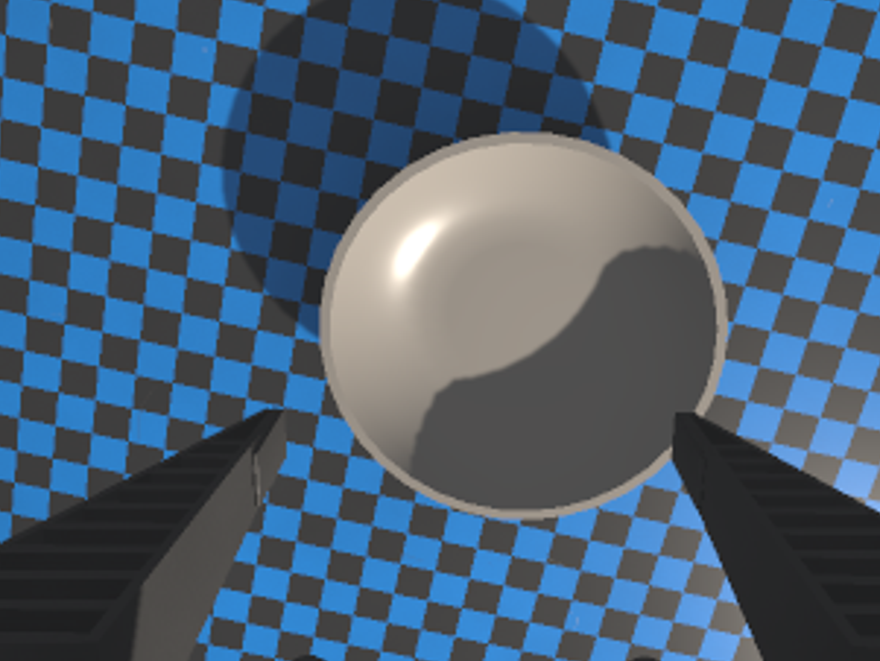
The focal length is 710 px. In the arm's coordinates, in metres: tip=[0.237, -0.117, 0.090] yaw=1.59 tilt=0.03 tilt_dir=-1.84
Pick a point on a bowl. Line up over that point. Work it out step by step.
Bowl: at (521, 326)
Spot straight below the gripper: (489, 314)
Gap right in the picture ≈ 0.010 m
Gap up in the picture ≈ -0.004 m
Picture right, in the arm's axes = (cos(yaw), sin(yaw)) = (cos(1.59), sin(1.59)) = (-0.019, 1.000)
Picture up, in the arm's axes = (-sin(yaw), cos(yaw)) = (-1.000, -0.019)
Move = gap right × picture right + gap up × picture up = 0.010 × (-0.019, 1.000) + (-0.004) × (-1.000, -0.019) = (0.004, 0.010) m
New position = tip + move = (0.237, -0.117) + (0.004, 0.010) = (0.241, -0.107) m
Distance to move = √(0.004² + 0.010²) = 0.011 m
Already lined up (within 0.02 m)? 0.011 < 0.02, so yes
